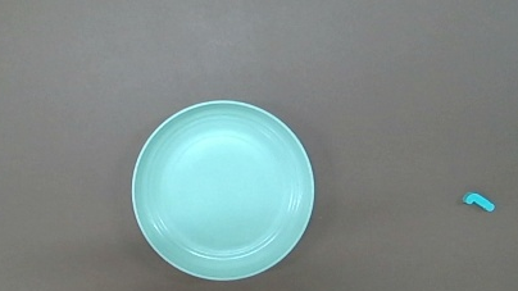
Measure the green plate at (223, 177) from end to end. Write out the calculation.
Physical size: about 19.7 cm
Edges: (132, 191), (313, 191)
Size in the image = 313 - 132 = 181 px
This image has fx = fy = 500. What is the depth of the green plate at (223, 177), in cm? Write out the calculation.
Distance = focal length * physical size / size in the image = 500 * 19.7 / 181 = 54.4 cm
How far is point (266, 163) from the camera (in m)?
0.555
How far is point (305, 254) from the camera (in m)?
0.570
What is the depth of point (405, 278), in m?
0.570
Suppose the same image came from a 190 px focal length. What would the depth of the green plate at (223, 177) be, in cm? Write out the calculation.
Distance = focal length * physical size / size in the image = 190 * 19.7 / 181 = 20.7 cm
